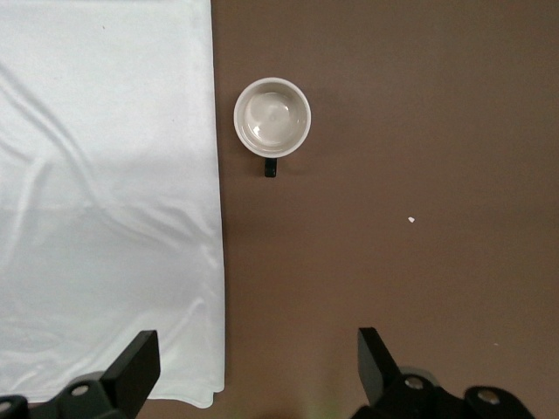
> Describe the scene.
A white mug with a black handle sits on a brown surface, seen from above. A white cloth covers the left side, and a tiny white speck lies to the right. Black gripper fingers show at the bottom edge.
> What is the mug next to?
The mug is next to the white cloth, on the brown surface.
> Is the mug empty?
Yes, it looks empty.
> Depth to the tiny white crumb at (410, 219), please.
approximately 21.1 inches
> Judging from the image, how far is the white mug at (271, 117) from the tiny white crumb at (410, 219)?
approximately 10.7 inches
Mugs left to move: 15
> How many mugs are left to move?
15 mugs
